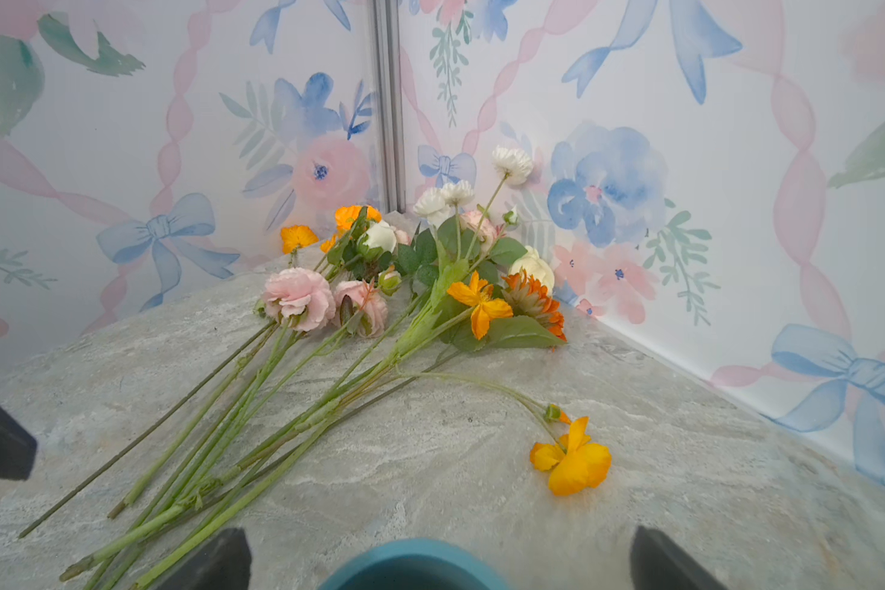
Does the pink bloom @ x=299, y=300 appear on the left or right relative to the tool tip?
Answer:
It's left for the pink bloom @ x=299, y=300.
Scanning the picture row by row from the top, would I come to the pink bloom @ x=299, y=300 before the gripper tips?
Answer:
Yes.
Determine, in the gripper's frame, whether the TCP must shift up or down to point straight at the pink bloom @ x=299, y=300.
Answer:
Move down.
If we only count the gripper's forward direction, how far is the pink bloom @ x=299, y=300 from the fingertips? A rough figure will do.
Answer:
34cm forward.
